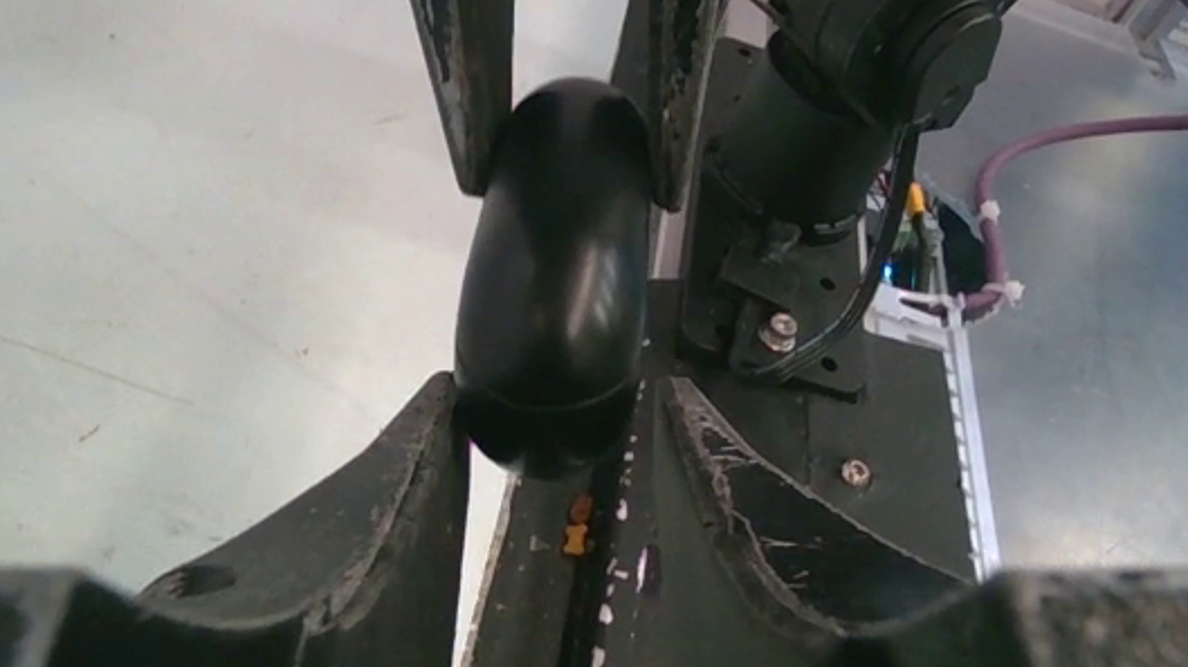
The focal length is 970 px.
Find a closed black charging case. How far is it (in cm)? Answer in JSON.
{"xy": [553, 250], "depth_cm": 12.6}
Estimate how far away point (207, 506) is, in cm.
25.8
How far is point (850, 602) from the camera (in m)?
0.068
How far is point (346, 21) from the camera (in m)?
0.415
